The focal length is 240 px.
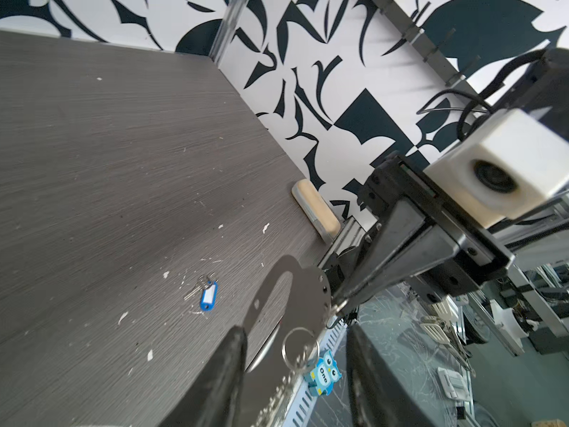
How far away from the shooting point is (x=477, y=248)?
0.485 feet

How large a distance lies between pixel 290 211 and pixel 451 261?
0.501 metres

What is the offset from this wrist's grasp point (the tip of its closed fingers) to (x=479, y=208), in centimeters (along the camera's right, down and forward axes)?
(11.6, -5.0, 4.5)

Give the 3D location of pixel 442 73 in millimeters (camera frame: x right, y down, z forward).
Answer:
(371, -309, 534)

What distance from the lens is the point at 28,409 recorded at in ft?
0.854

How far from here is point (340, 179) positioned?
0.801m

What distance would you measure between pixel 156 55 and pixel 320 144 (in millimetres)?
531

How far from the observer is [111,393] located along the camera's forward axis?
29.7cm

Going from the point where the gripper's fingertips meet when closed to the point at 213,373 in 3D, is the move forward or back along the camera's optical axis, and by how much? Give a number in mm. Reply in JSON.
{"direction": "back", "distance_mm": 22}

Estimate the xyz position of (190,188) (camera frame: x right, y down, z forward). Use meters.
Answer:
(-0.193, -0.050, 0.503)

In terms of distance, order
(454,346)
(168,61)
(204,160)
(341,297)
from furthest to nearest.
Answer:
1. (454,346)
2. (168,61)
3. (204,160)
4. (341,297)

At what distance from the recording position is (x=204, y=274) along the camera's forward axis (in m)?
0.429

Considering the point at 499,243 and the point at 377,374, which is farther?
the point at 499,243

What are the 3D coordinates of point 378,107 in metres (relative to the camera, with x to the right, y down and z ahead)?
(0.269, -0.284, 0.660)

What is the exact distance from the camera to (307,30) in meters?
0.682

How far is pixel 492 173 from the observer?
9.7 cm

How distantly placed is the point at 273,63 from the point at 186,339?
0.763 meters

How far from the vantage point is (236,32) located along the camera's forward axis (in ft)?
2.601

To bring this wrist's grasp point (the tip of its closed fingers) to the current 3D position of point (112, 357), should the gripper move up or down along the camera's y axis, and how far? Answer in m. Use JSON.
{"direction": "down", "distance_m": 0.118}

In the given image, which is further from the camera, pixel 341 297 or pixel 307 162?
pixel 307 162

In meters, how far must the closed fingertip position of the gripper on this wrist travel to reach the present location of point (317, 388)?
0.411

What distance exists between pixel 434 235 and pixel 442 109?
0.599 m

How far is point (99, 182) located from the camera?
40.6 centimetres

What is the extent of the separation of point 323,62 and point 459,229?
2.290 ft

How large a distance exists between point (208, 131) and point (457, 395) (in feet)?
3.023

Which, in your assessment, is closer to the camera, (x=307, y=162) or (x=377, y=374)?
(x=377, y=374)

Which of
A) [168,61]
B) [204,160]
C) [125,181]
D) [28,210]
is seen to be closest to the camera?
[28,210]
